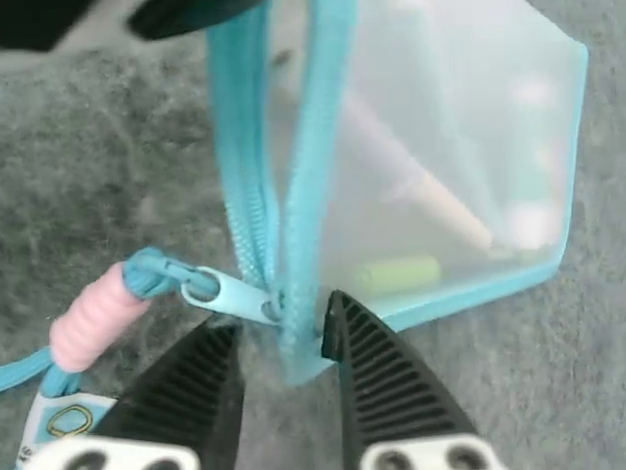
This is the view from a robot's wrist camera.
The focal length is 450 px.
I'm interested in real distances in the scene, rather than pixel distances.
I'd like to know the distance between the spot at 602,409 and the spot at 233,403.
~0.250 meters
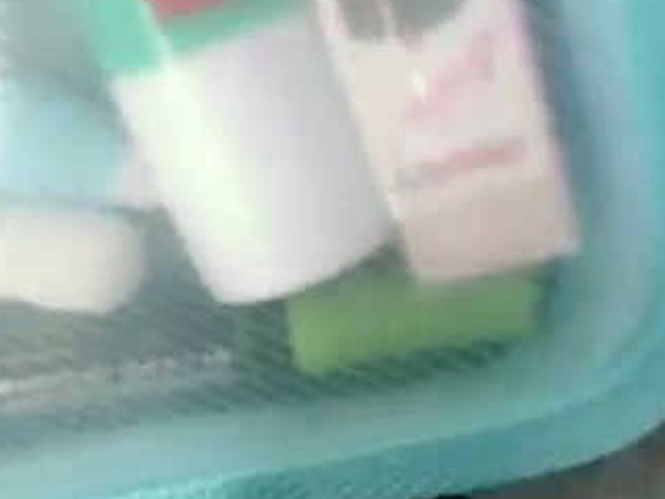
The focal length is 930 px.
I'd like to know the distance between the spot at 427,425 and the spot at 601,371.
~0.023 meters
